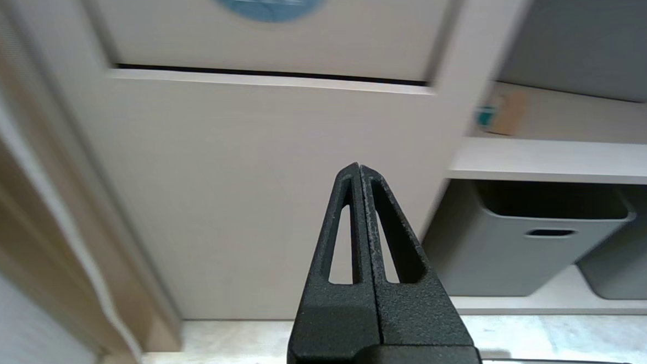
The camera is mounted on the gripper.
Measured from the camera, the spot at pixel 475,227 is 0.59 meters away.
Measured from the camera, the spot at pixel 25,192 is 0.36 meters away.
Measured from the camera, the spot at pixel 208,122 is 0.36 meters away.
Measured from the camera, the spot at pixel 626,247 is 0.70 meters away.
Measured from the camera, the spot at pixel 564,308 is 0.77 meters away.
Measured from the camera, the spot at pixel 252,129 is 0.37 meters away.
